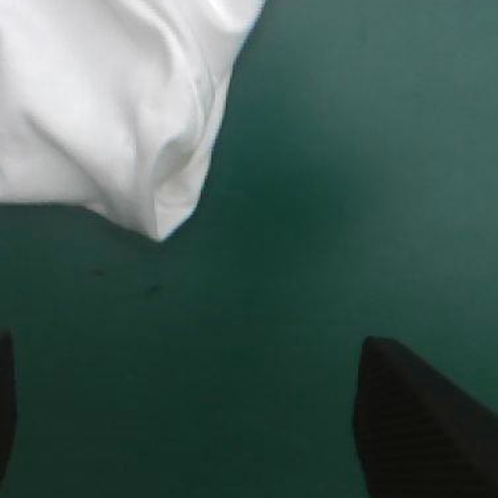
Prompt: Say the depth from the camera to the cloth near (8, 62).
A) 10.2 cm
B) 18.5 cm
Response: B)

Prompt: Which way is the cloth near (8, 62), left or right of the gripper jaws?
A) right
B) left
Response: B)

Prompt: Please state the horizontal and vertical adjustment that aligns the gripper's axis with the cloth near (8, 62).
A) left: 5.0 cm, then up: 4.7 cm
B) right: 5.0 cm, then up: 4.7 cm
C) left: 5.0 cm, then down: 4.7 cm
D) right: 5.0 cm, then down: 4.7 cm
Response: A)

